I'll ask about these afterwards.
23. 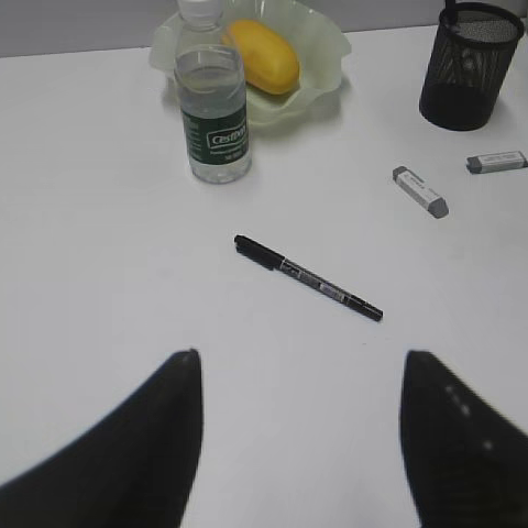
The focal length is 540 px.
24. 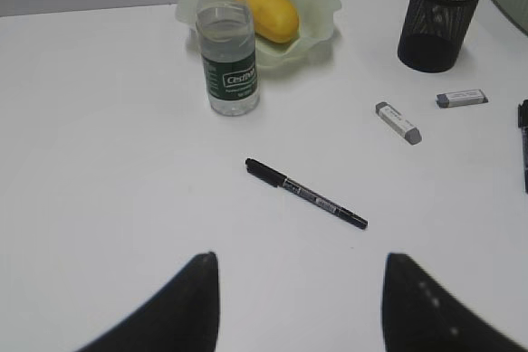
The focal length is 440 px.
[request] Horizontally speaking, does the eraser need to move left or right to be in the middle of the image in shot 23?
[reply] left
